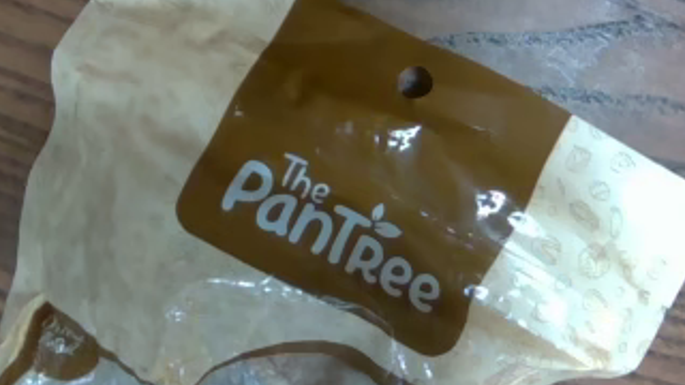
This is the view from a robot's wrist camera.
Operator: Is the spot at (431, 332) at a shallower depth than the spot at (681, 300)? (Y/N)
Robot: Y
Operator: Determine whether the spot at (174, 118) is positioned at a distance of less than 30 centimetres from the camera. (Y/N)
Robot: Y
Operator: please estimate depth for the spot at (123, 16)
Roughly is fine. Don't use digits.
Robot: Sixteen centimetres
